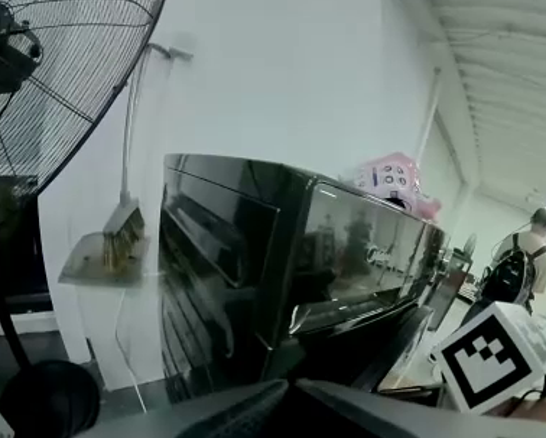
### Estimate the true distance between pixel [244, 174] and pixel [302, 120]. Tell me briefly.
Around 93.9 cm.

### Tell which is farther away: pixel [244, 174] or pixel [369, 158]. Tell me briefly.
Pixel [369, 158] sits farther back.

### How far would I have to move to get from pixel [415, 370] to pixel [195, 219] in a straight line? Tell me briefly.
Approximately 214.4 cm.

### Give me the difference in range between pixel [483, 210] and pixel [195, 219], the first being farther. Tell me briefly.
Something like 347.3 cm.

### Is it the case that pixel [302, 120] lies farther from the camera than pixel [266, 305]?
Yep.

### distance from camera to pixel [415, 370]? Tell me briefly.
Depth: 135.9 cm.

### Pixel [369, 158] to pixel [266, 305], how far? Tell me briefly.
Straight line: 148.4 cm.

